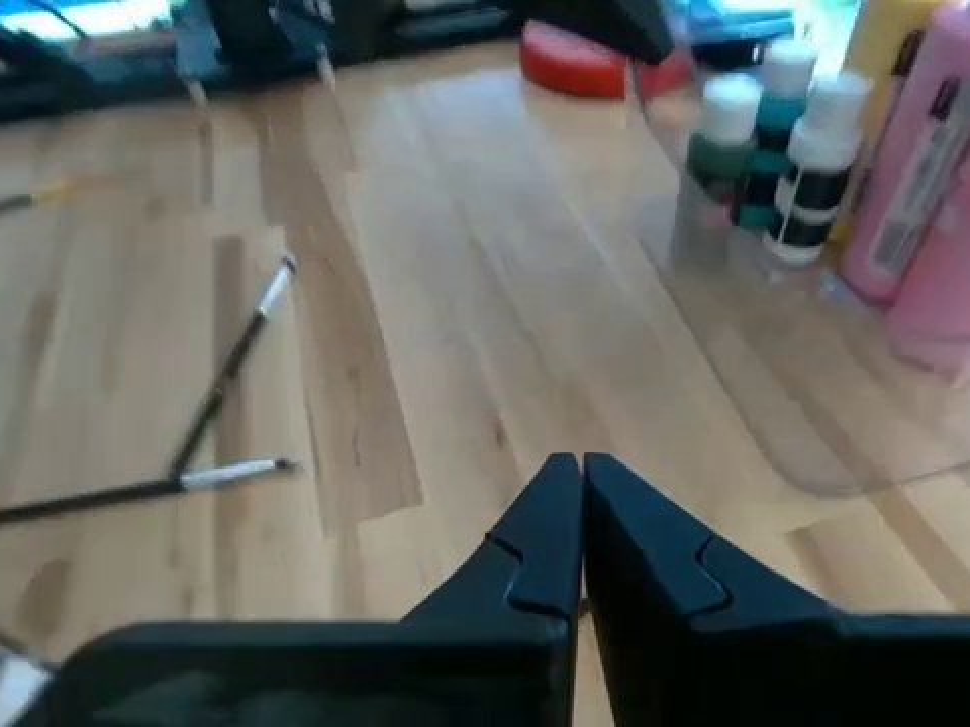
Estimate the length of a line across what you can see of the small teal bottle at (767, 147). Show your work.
Actual size ≈ 10.6 cm
Edge pixels: (748, 229), (793, 40)
Size in the image = √((793 - 748)² + (229 - 40)²) = 194 px
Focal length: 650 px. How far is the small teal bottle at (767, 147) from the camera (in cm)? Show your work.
Distance from the camera = focal length × actual size / size in the image = 650 × 10.6 / 194 = 35.5 cm
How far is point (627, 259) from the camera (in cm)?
38.7
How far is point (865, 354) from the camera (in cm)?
33.1
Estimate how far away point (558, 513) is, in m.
0.08
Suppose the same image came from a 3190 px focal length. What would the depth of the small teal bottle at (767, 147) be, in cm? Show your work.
Distance from the camera = focal length × actual size / size in the image = 3190 × 10.6 / 194 = 174.3 cm
